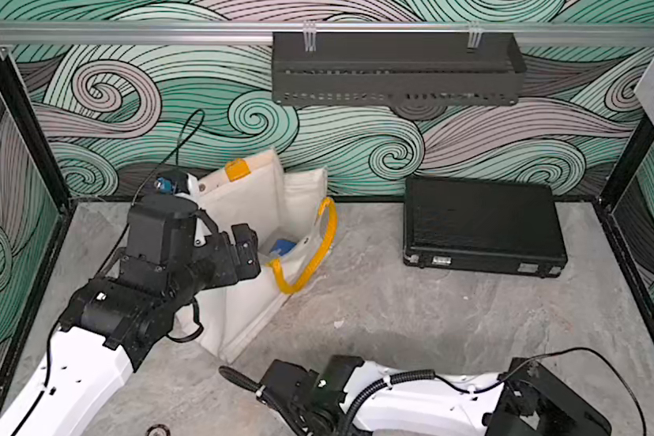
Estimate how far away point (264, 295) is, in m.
0.954
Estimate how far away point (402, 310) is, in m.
1.057
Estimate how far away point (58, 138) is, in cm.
116.3
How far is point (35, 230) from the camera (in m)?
1.176
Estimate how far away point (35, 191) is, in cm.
117.0
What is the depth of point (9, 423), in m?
0.447
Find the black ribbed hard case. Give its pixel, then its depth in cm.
(446, 212), 113.1 cm
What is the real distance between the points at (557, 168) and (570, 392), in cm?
82.4
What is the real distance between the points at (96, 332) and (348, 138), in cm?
77.9
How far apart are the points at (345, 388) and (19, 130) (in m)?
0.852
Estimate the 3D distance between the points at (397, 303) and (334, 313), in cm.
12.2
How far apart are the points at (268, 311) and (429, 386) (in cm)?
51.9
